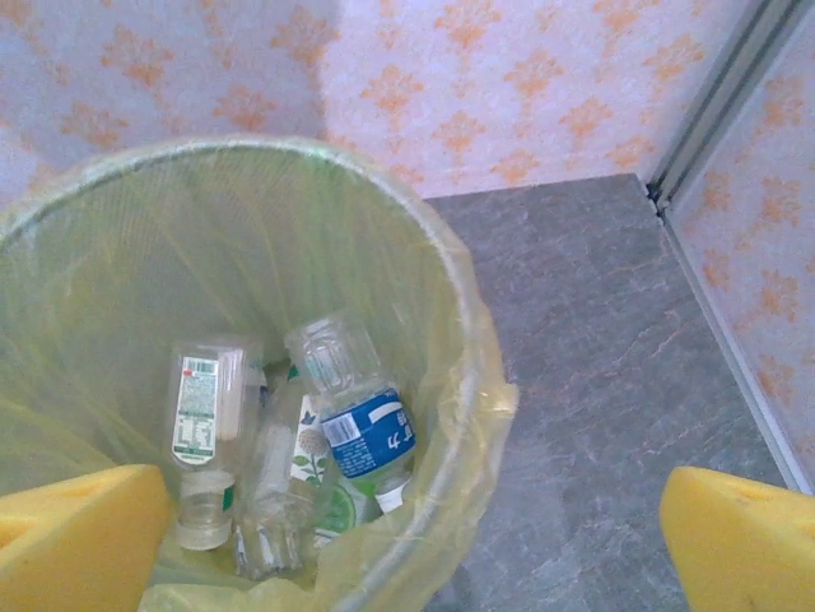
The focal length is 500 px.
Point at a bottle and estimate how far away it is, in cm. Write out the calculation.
Pixel: (363, 415)
Edge pixels: (324, 428), (398, 396)
Span in pixels = sqrt((398 - 324)^2 + (428 - 396)^2) = 81 px
Real span ≈ 5.9 cm
Distance from the camera = focal length * real span / span in pixels = 500 * 5.9 / 81 = 36.4 cm
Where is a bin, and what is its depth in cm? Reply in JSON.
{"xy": [157, 245], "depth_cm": 31.3}
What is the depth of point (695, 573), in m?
0.084
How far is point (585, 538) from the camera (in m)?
0.432
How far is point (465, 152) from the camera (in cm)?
56.7
